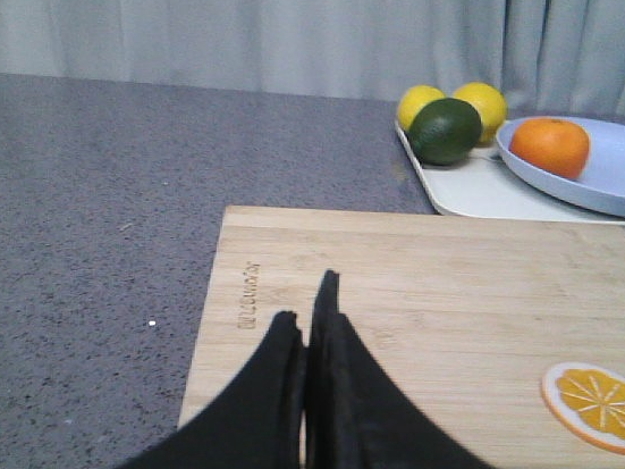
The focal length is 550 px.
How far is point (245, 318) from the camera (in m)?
0.33
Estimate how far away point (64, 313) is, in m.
0.34
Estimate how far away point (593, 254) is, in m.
0.42
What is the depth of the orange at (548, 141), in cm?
51.3
